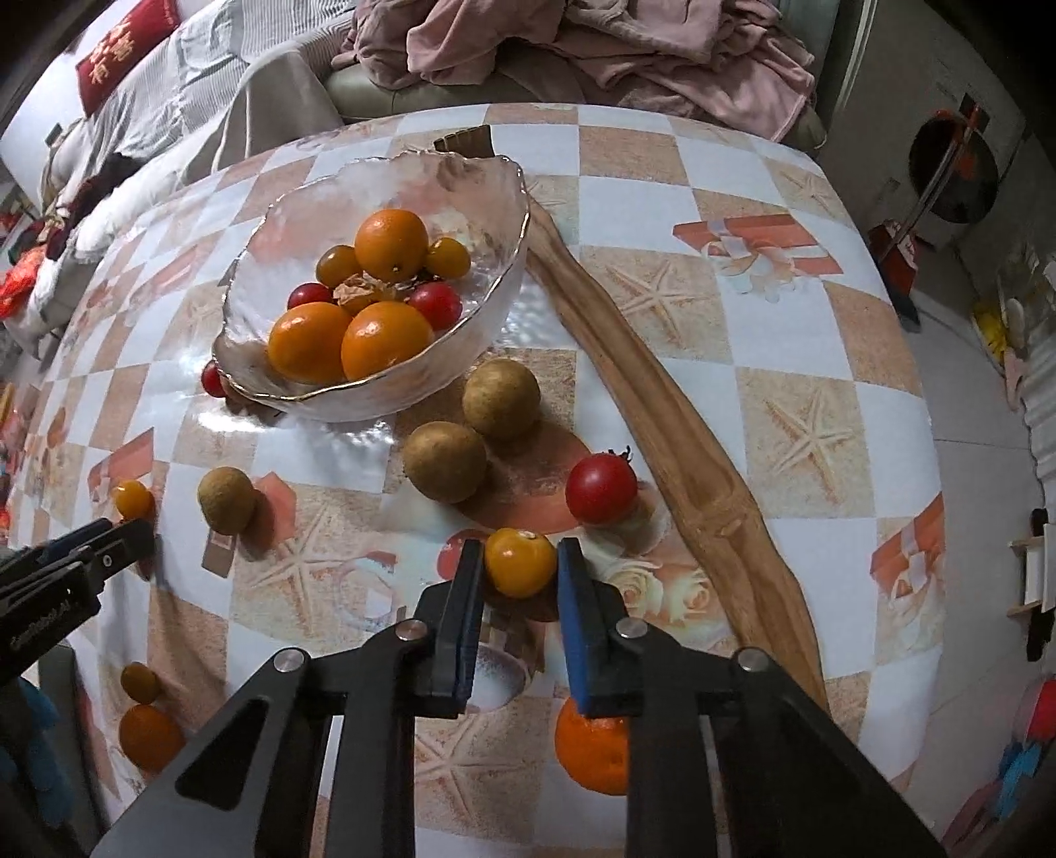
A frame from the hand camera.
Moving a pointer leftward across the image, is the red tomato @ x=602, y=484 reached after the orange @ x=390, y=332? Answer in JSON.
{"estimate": "no"}
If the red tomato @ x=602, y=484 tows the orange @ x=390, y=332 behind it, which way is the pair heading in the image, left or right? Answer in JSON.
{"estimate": "right"}
